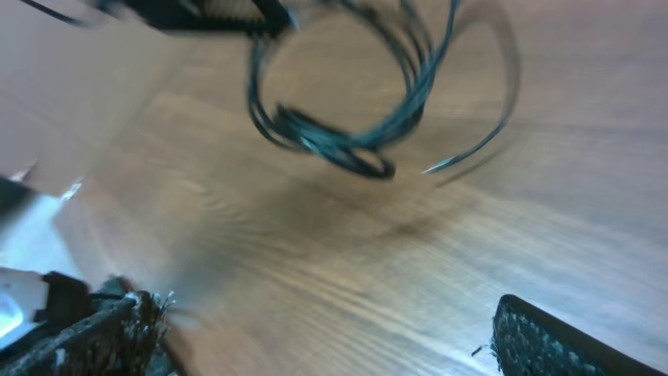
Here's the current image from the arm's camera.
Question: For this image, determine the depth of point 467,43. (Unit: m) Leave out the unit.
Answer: 0.50

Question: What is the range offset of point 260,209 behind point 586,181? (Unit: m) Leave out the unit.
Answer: 0.18

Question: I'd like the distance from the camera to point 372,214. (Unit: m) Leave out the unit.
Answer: 0.43

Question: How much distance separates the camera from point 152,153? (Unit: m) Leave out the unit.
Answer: 0.76

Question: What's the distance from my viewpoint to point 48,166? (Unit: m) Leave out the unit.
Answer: 0.80

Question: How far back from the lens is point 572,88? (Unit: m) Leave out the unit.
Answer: 0.39

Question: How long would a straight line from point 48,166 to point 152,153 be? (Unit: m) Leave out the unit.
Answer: 0.28

